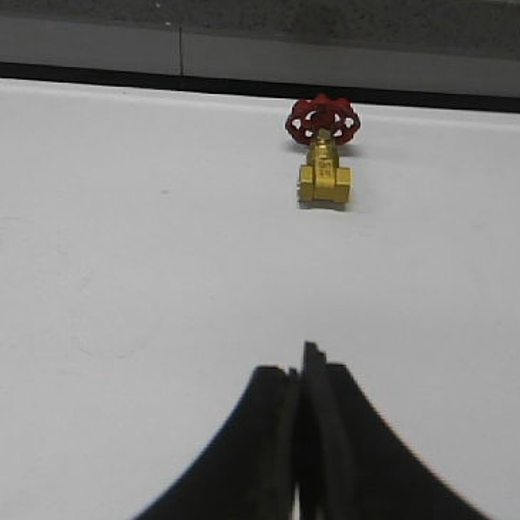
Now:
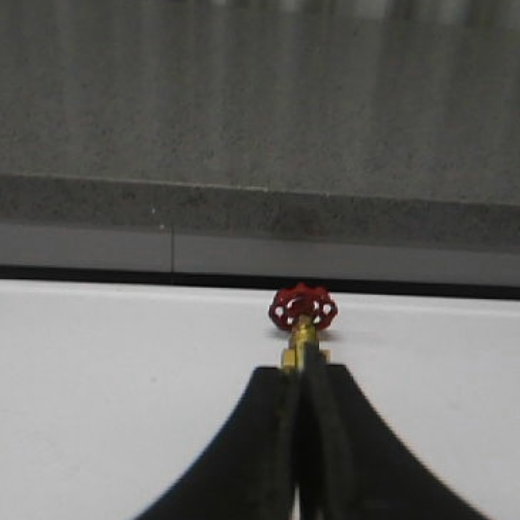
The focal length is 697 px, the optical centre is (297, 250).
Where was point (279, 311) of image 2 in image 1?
[297, 123]
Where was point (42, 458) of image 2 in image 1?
[52, 269]
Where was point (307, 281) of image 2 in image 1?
[328, 90]
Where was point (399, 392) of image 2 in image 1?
[421, 213]
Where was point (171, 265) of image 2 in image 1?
[180, 68]
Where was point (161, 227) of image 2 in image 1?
[167, 24]
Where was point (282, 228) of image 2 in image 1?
[303, 29]
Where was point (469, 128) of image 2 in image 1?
out of view
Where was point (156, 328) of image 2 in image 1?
[165, 138]
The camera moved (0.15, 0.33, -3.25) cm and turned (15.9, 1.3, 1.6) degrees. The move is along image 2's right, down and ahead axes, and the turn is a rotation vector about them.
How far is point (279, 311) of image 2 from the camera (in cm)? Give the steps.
In image 1: (297, 123)
Lens distortion: small
With the camera's turn undone = (297, 123) rotated by (-15.9, -1.3, -1.6) degrees = (280, 318)
Disparity in y = 318 - 311 = 7 px, too small to triangulate
Depth by eye ~ 54.1 cm
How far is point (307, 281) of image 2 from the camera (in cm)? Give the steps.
In image 1: (328, 90)
Lens distortion: small
With the camera's turn undone = (328, 90) rotated by (-15.9, -1.3, -1.6) degrees = (310, 286)
Disparity in y = 286 - 281 = 5 px, too small to triangulate
Depth by eye ~ 61.1 cm
